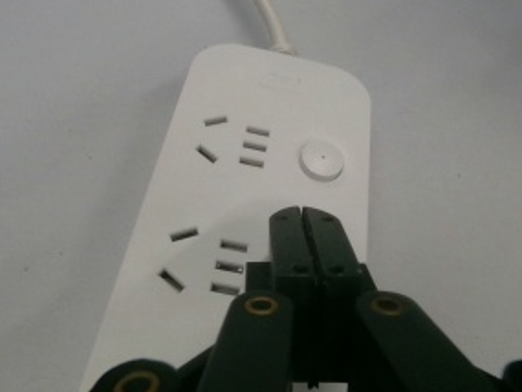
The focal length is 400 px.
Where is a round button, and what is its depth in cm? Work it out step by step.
Location: (321, 160)
Edges: (301, 160), (343, 160)
Apparent size = 343 - 301 = 42 px
True size ≈ 1.4 cm
Depth = focal length · true size / apparent size = 400 · 1.4 / 42 = 13.3 cm
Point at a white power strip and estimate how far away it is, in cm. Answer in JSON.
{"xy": [257, 209], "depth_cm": 11.8}
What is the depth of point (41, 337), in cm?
12.2
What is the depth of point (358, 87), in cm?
14.7
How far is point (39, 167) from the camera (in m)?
0.15
